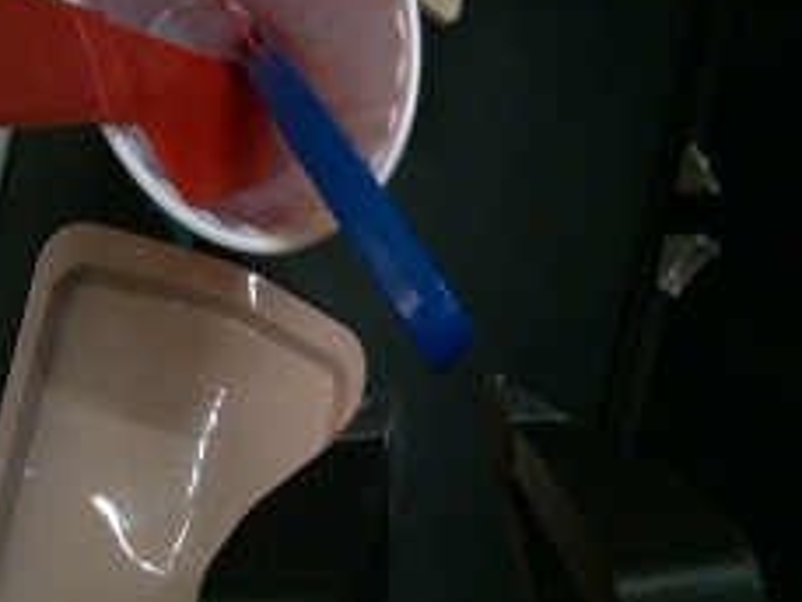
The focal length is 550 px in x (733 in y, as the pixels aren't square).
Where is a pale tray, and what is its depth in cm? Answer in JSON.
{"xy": [166, 428], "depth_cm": 24.2}
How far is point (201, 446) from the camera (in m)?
0.249
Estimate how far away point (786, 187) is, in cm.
30.6
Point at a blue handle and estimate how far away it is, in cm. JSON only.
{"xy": [358, 211], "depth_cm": 13.9}
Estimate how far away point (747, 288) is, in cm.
31.3
